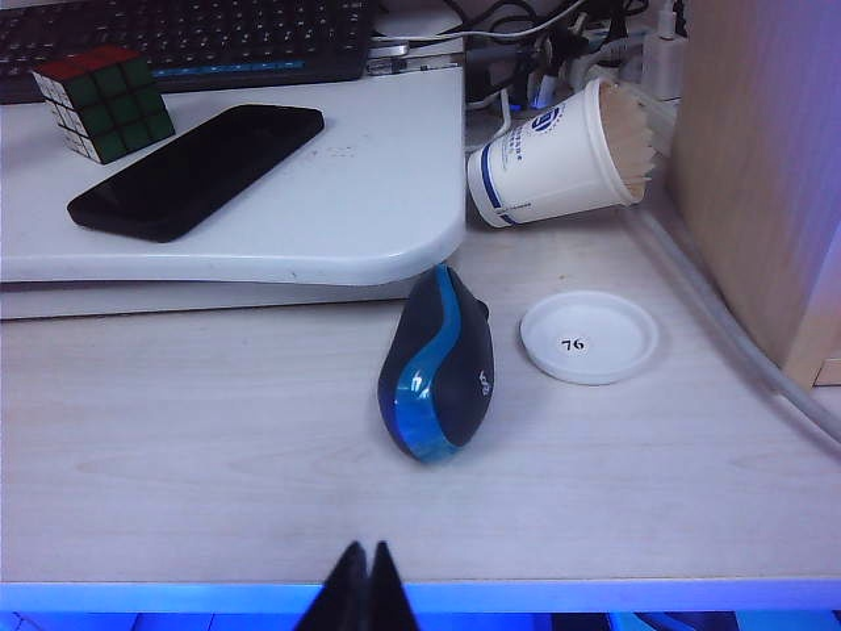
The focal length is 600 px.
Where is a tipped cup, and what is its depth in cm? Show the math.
Pixel: (559, 158)
Opposite edges: (553, 106), (573, 213)
Apparent size = sqrt((573 - 553)^2 + (213 - 106)^2) = 109 px
Physical size ≈ 6.3 cm
Depth = focal length * physical size / apparent size = 600 * 6.3 / 109 = 34.7 cm
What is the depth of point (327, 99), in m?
0.46
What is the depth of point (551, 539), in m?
0.23
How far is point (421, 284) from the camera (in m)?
0.28
